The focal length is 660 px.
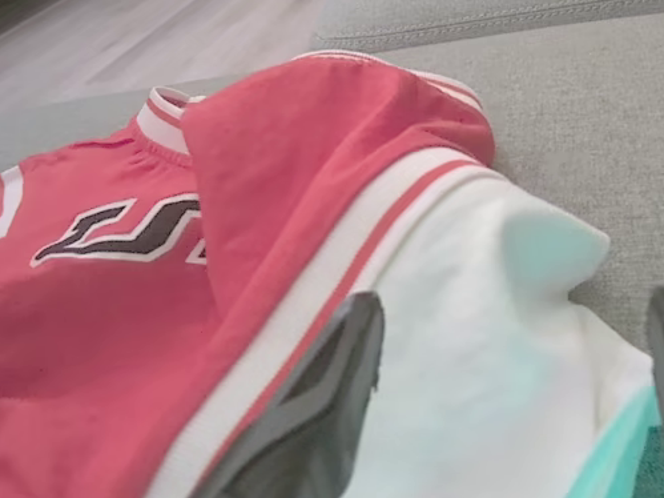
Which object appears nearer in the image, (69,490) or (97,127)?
(69,490)

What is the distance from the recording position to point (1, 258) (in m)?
0.22

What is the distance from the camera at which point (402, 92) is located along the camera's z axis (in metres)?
0.20

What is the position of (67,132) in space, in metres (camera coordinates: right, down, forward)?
(-0.141, -0.064, 0.410)

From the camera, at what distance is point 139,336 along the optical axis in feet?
0.67

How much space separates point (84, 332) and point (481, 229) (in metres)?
0.12

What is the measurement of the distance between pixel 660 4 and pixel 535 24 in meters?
0.10

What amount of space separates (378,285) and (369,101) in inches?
2.83

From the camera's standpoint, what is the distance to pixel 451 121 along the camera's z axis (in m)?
0.20

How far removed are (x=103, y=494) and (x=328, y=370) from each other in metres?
0.09

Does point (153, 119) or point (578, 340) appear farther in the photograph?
point (153, 119)

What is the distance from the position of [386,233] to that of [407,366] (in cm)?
3.2

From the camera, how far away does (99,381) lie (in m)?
0.20

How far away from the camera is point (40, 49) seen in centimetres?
231.4

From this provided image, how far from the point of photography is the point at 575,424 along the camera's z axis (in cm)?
12.6

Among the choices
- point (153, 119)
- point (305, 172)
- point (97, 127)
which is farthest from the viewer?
point (97, 127)

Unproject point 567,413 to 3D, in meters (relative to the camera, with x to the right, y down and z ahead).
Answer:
(0.048, 0.034, 0.128)

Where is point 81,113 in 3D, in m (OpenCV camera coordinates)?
(-0.143, -0.080, 0.437)

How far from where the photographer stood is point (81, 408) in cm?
19.0

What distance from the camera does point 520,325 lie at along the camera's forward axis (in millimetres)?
139

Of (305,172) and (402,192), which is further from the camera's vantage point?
(305,172)

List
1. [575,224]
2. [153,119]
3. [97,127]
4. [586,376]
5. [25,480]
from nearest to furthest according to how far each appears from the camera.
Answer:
1. [586,376]
2. [575,224]
3. [25,480]
4. [153,119]
5. [97,127]

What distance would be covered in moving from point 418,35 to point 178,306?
41.3 centimetres
